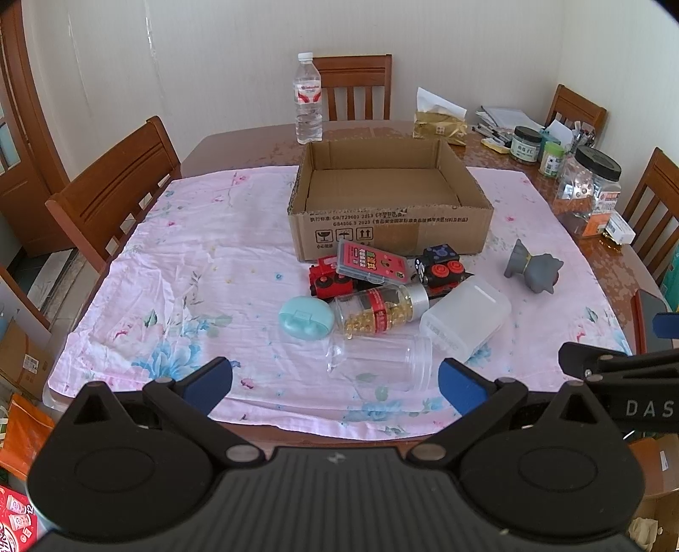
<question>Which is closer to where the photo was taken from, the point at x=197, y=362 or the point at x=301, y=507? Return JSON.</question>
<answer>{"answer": "point at x=301, y=507"}</answer>
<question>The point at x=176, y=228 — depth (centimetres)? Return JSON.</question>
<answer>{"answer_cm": 48.2}</answer>
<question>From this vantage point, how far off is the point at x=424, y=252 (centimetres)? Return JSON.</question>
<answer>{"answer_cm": 36.5}</answer>
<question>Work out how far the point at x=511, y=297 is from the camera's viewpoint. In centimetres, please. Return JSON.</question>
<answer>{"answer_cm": 35.4}</answer>
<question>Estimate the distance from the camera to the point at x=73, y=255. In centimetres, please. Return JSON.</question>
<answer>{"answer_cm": 163.3}</answer>
